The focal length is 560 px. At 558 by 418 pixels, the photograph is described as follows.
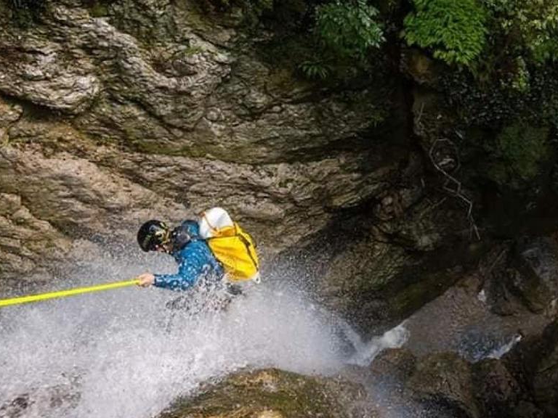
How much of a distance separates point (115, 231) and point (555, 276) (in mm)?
8080

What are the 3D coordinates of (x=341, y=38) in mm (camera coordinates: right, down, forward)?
(870, -2374, 7859)

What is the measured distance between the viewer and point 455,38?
768 centimetres

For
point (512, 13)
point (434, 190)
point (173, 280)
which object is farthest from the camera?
point (434, 190)

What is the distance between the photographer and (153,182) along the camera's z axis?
8.48 metres

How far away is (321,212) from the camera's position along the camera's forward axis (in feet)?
32.0

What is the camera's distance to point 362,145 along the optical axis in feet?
30.7

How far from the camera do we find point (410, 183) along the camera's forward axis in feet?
31.9

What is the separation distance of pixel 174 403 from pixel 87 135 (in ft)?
12.8

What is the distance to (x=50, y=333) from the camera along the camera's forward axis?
7764 millimetres

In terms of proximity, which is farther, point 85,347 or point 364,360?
point 364,360

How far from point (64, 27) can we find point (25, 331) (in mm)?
4106

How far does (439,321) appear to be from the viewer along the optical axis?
37.0 feet

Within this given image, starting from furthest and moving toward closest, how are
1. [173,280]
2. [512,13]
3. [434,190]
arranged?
[434,190] → [512,13] → [173,280]

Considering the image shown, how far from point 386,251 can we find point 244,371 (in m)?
3.99

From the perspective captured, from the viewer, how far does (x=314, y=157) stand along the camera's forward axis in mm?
9191

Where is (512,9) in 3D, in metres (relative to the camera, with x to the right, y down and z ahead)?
(3.11, -2.67, 7.61)

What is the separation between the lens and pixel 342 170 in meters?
9.44

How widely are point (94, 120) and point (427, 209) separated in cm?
567

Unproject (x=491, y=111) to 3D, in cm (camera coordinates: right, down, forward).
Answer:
(319, -147, 856)

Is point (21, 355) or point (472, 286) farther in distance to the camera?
point (472, 286)

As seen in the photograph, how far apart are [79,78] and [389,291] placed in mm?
6676

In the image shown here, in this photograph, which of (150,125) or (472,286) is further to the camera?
(472,286)
